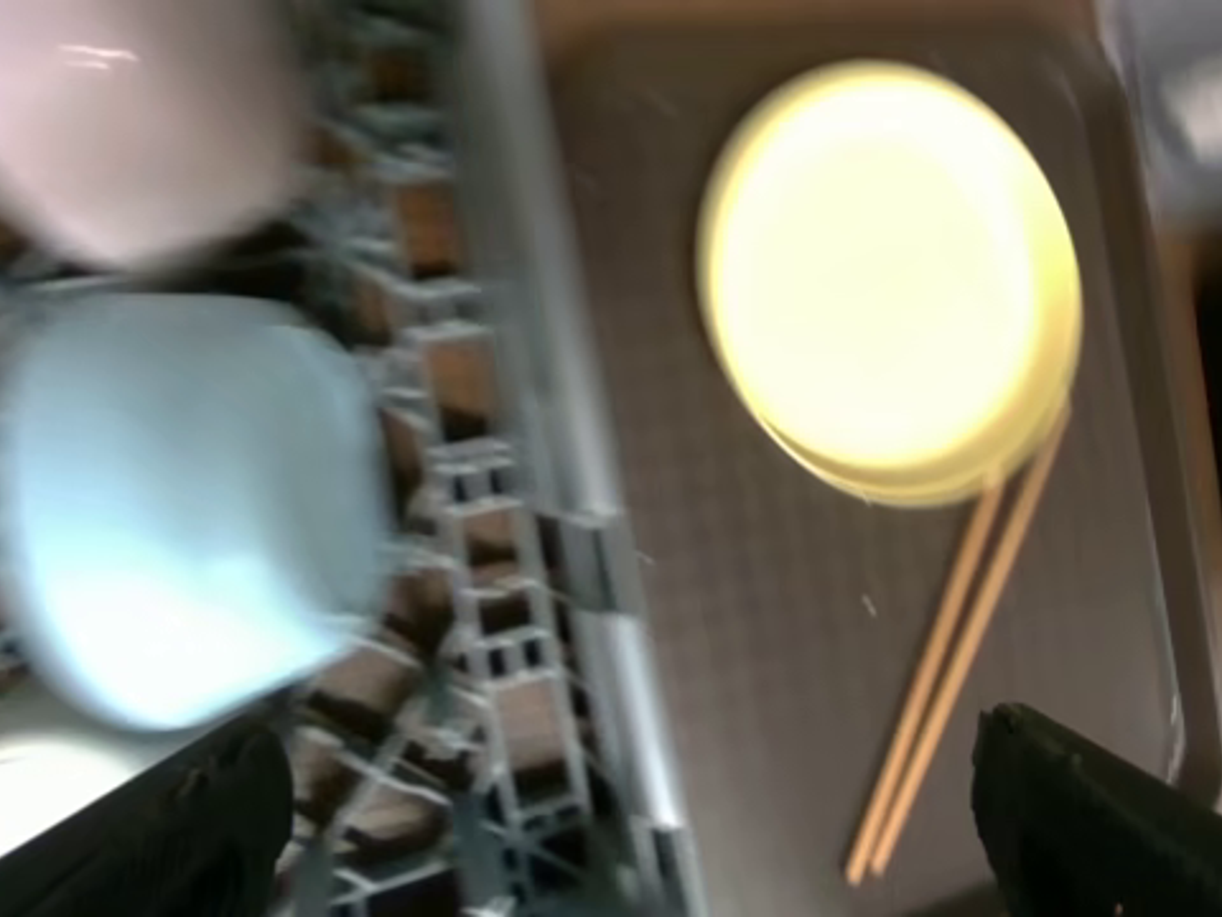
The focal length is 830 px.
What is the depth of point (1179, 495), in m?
0.425
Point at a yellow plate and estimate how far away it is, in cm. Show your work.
Location: (889, 276)
Edges: (789, 82), (988, 480)
Apparent size = √((988 - 789)² + (480 - 82)²) = 445 px
Physical size ≈ 20.2 cm
Distance = focal length · physical size / apparent size = 830 · 20.2 / 445 = 37.7 cm
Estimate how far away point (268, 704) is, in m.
0.285
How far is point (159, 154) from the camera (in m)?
0.196
